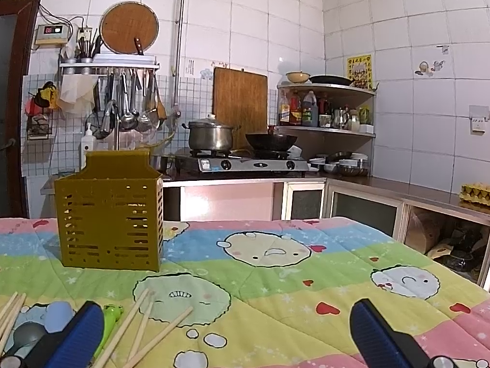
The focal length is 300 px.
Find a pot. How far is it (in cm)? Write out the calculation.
Position in the image: (209, 135)
Edge pixels: (189, 132), (232, 133)
Size in pixels = sqrt((232 - 189)^2 + (133 - 132)^2) = 43 px
True size ≈ 23.1 cm
Distance = focal length * true size / size in pixels = 300 * 23.1 / 43 = 161.2 cm
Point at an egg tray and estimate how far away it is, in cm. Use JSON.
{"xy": [481, 194], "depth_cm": 109.3}
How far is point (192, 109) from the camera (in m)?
1.834
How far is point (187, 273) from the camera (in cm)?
39.4
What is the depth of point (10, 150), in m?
1.374
